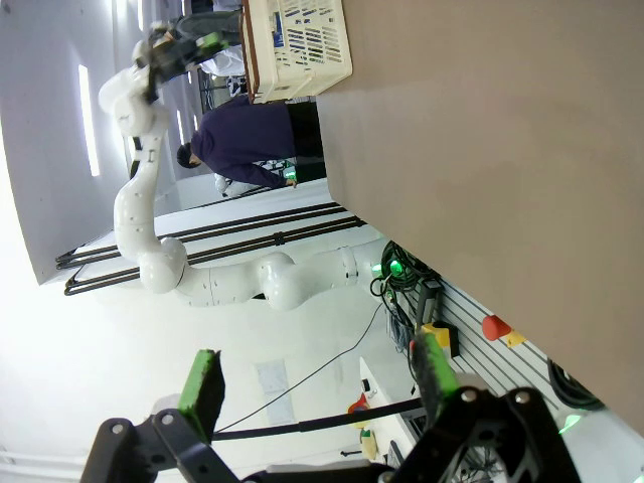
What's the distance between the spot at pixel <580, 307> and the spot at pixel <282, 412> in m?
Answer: 2.50 m
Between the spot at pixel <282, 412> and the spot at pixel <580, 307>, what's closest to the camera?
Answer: The spot at pixel <580, 307>
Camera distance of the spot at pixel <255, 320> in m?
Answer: 2.06 m
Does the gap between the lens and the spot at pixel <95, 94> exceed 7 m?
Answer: No
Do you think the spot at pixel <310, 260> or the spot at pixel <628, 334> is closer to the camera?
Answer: The spot at pixel <628, 334>
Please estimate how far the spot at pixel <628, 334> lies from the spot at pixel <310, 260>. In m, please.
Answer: 0.86 m
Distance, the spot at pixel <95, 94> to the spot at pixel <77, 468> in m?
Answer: 3.34 m
